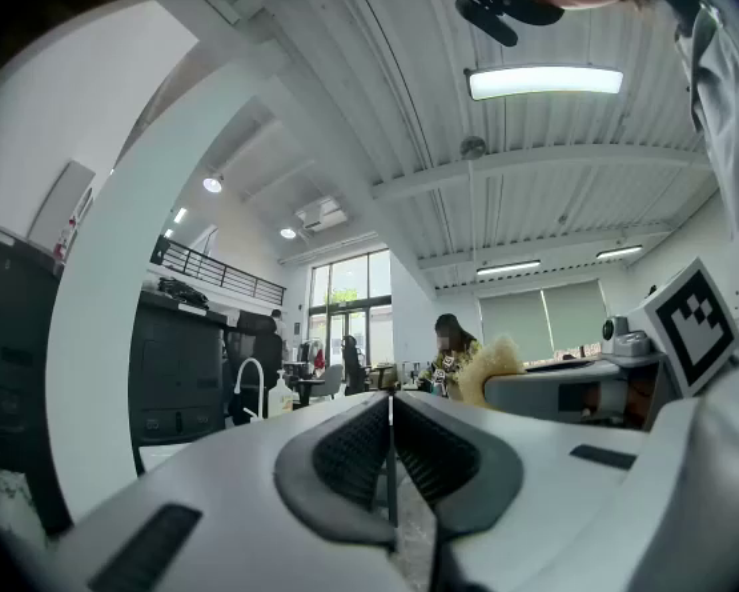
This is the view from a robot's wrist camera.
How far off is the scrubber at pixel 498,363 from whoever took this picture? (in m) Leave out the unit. 0.134
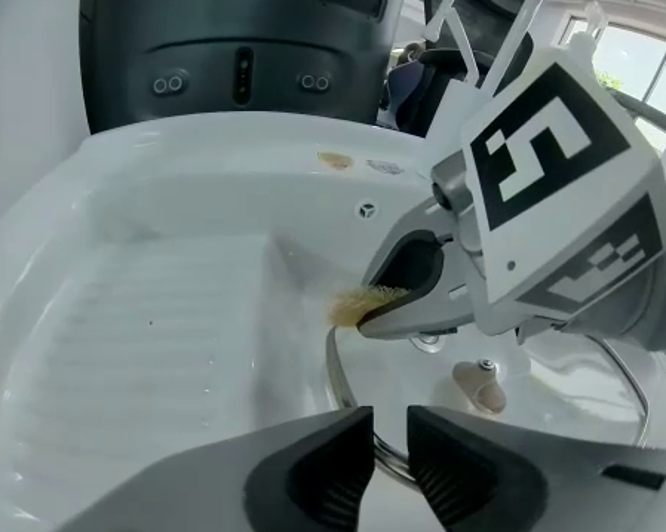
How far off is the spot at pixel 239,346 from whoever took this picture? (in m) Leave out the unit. 0.124
